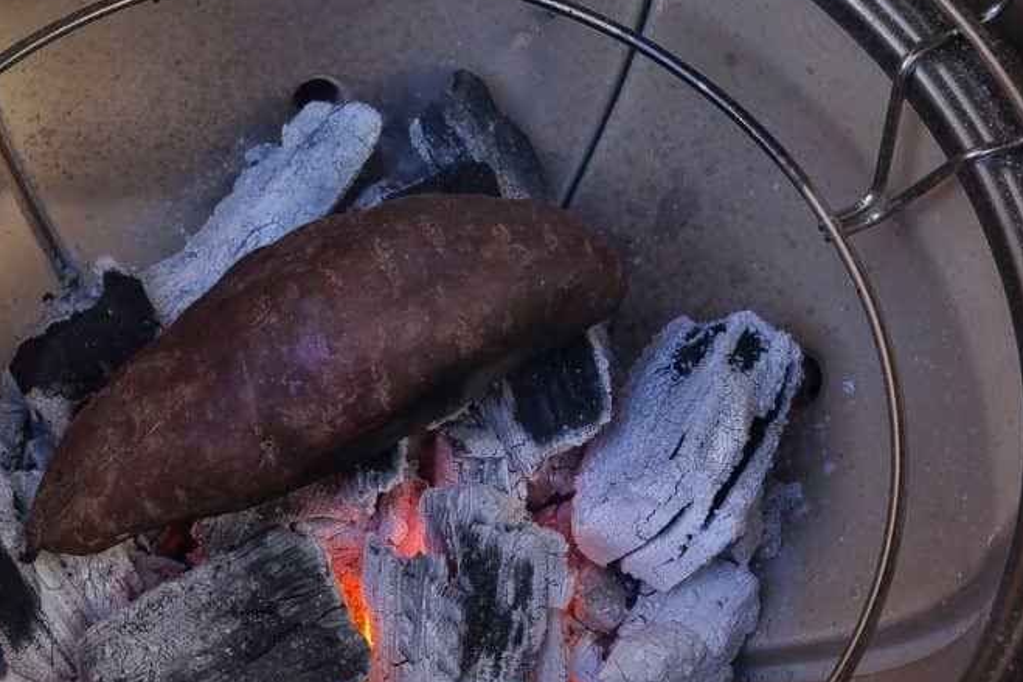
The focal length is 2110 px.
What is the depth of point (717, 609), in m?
0.59
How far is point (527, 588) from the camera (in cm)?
58.9
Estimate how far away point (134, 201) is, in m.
0.65
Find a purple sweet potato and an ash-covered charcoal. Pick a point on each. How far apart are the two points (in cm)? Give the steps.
Purple sweet potato: pixel (322, 358), depth: about 55.8 cm
Ash-covered charcoal: pixel (201, 676), depth: about 57.4 cm
Gap in the image plane: about 9.2 cm
Depth gap = 57.4 - 55.8 = 1.6 cm
Straight-line distance = sqrt(gap in the image plane^2 + depth gap^2) = sqrt(9.2^2 + 1.6^2) = 9.3 cm
